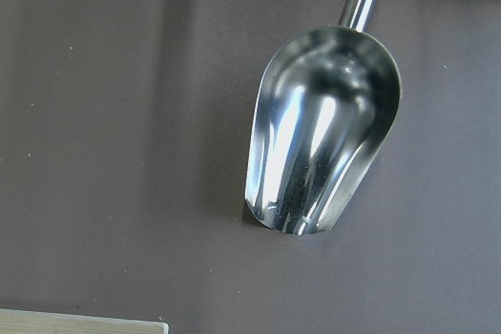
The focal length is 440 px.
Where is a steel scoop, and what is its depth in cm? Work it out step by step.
Position in the image: (320, 132)
Edge pixels: (257, 100), (392, 124)
Size in pixels = √((392 − 257)² + (124 − 100)²) = 137 px
Actual size ≈ 9.7 cm
Distance = focal length × actual size ÷ size in pixels = 440 × 9.7 ÷ 137 = 31.2 cm
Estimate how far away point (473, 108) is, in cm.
34.0
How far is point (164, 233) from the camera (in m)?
0.347
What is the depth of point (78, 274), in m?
0.348
